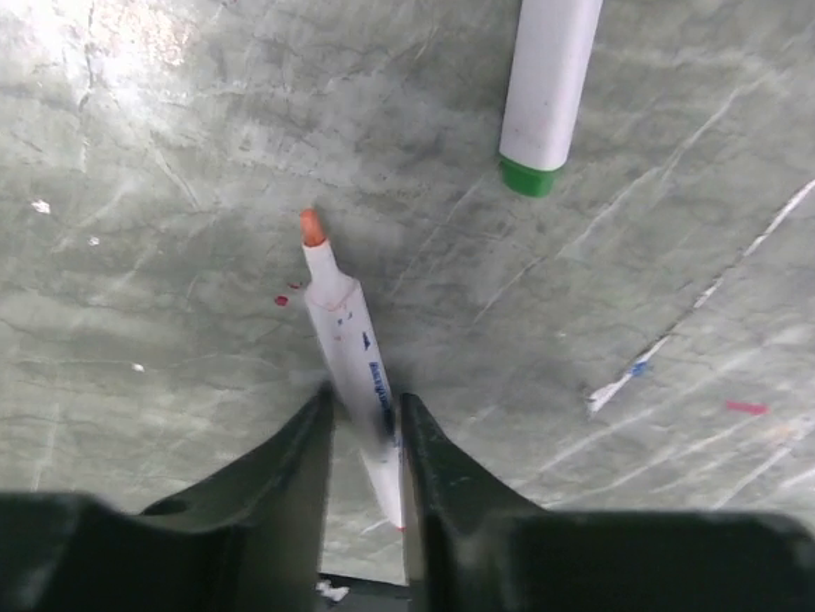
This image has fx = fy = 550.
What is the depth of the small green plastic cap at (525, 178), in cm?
11.0
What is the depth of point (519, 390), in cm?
15.6
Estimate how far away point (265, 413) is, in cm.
15.2
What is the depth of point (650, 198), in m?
0.121
